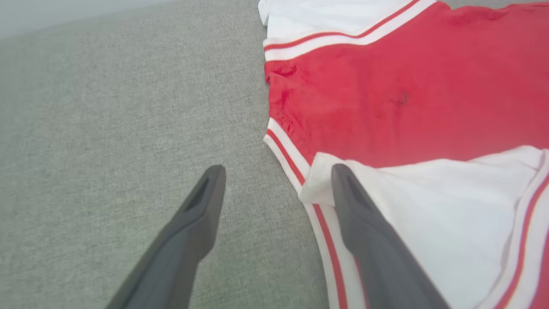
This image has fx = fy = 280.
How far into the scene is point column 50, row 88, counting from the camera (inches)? It's about 9.0 in away.
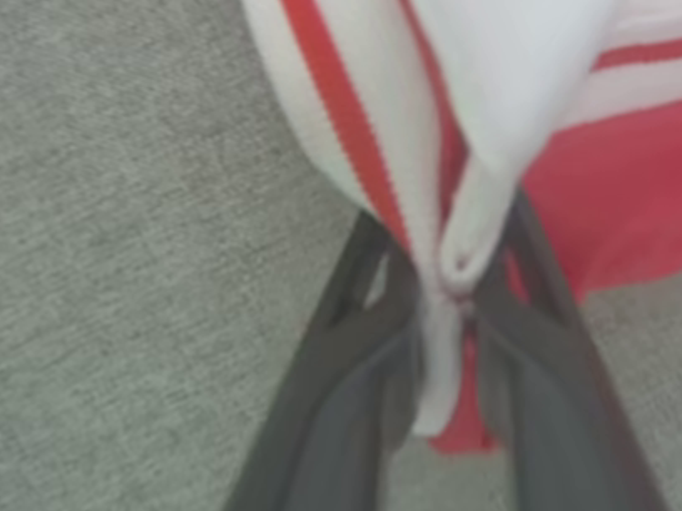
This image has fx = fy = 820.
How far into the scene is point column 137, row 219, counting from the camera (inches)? It's about 5.7 in away.
